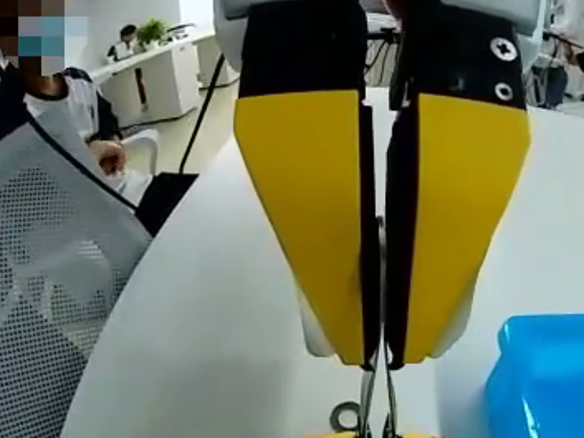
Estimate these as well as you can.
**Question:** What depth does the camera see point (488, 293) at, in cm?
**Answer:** ~20.9 centimeters

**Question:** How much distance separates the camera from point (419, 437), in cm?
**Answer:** ~8.5 centimeters

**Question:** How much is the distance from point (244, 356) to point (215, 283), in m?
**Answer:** ~0.069 meters

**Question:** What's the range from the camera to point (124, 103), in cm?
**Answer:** ~322.3 centimeters

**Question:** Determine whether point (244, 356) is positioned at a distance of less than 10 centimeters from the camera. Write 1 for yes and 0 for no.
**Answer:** 0

